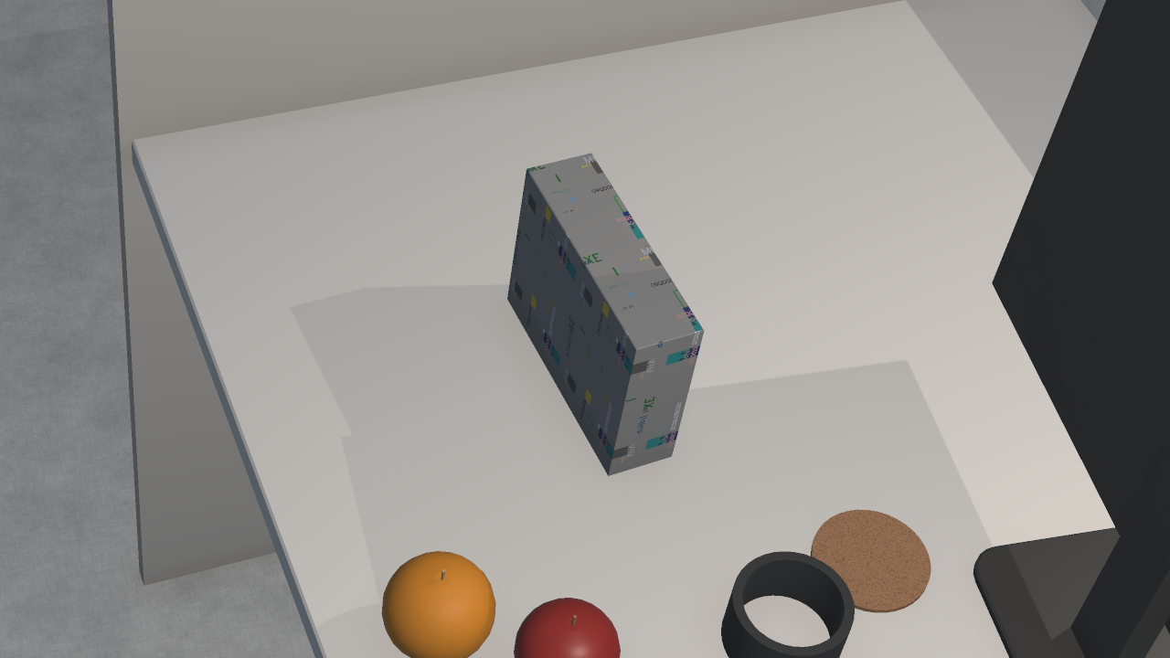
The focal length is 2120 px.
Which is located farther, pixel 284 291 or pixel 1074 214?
pixel 284 291

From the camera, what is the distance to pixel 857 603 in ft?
5.306

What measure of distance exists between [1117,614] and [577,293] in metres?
0.468

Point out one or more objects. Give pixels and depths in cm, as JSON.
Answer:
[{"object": "box", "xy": [602, 313], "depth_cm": 159.6}, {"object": "coaster", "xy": [874, 558], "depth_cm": 164.7}]

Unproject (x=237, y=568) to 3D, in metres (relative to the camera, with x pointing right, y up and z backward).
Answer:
(-0.392, -0.270, -2.389)

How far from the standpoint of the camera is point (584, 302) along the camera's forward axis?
162.4 cm

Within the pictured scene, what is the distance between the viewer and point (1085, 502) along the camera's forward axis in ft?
5.630

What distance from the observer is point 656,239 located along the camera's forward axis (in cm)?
184.8

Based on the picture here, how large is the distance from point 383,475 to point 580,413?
0.166m

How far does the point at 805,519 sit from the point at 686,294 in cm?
24.4

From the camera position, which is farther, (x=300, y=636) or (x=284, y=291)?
(x=300, y=636)

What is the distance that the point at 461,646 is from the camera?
1499mm

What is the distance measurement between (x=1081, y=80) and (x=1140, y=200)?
0.113 meters

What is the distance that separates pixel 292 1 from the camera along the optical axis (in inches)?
70.79

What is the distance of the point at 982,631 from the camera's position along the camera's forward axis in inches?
63.77

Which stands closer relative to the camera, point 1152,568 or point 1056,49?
point 1152,568

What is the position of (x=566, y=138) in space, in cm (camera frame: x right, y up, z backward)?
(-1.7, 17.2, -191.7)

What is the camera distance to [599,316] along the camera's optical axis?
5.264ft
